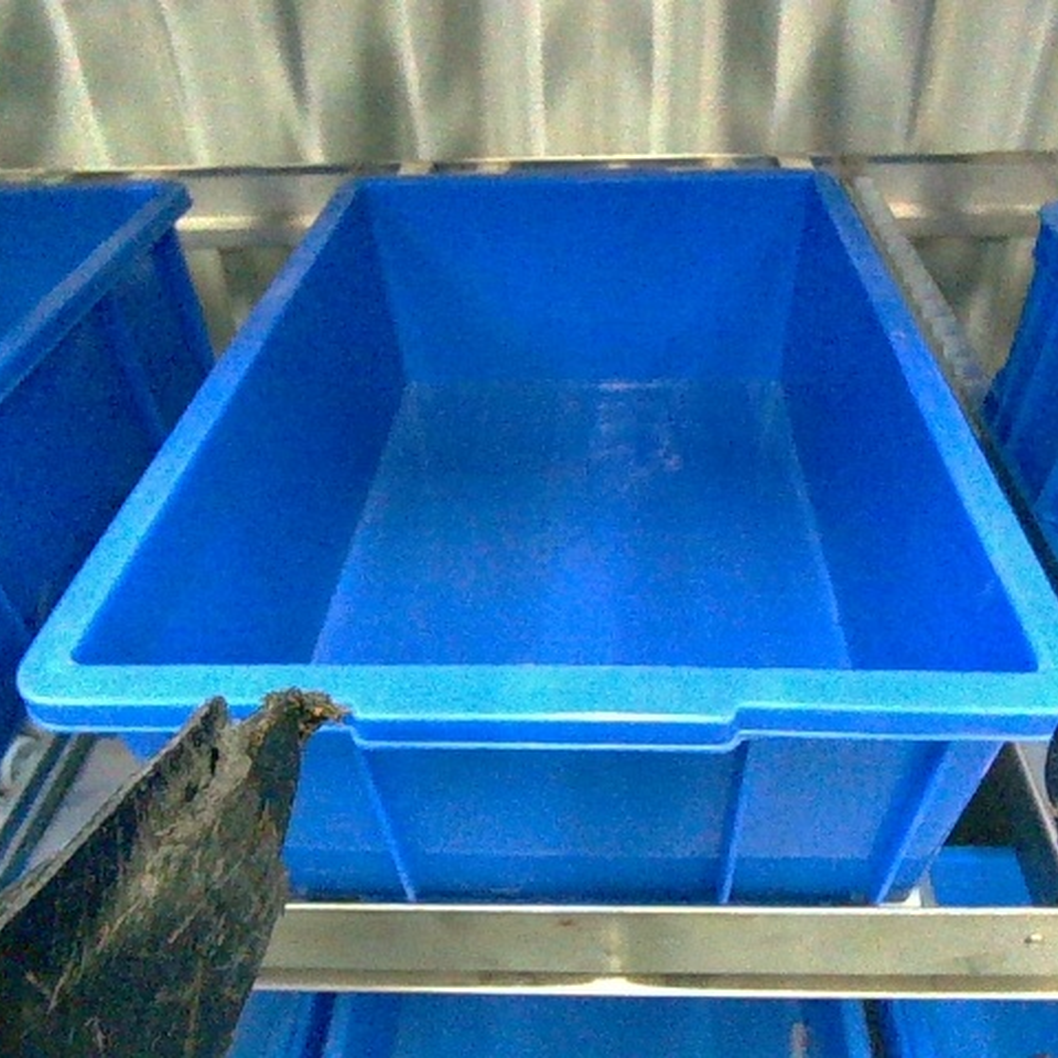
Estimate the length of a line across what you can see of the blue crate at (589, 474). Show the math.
Physical size: about 36.3 cm
Opposite edges: (106, 536), (1021, 536)
Size in the image = 1021 - 106 = 915 px
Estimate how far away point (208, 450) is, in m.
0.412
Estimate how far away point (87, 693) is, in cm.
28.5
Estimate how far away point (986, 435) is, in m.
0.634
